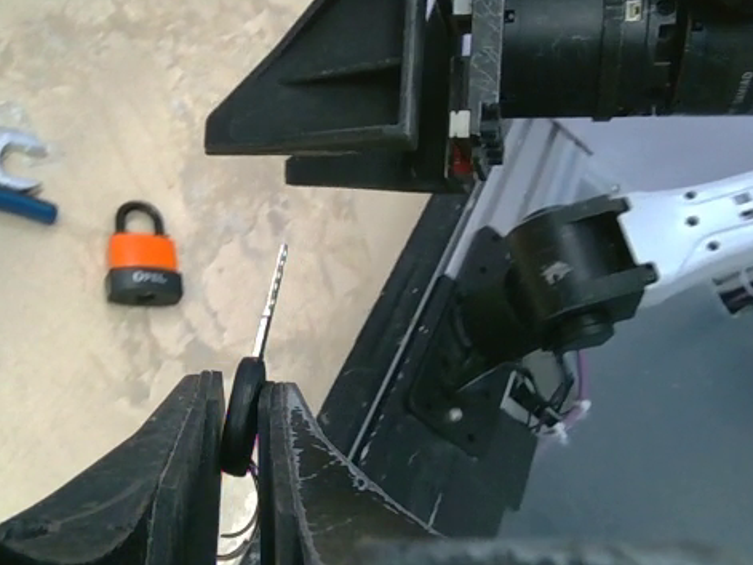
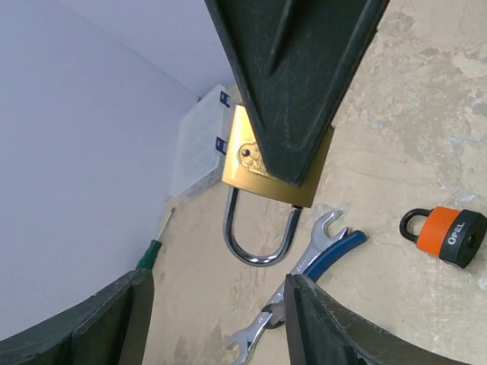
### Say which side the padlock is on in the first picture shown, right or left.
Left

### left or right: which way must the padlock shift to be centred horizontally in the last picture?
Left

